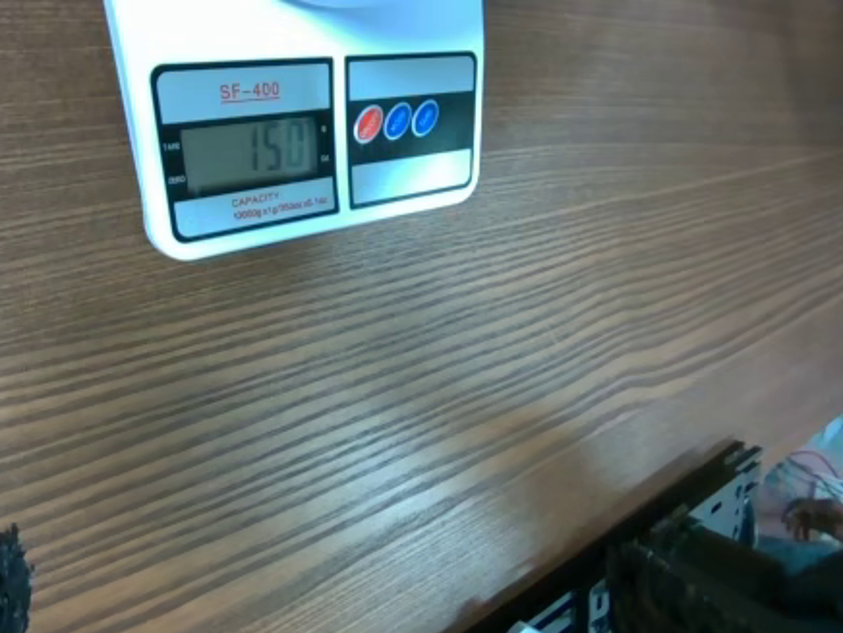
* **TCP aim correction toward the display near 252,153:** Left: 3cm and up: 4cm
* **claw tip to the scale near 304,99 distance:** 17cm
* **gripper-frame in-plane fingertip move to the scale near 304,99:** Left: 1cm and up: 5cm
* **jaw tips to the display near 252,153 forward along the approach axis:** 15cm
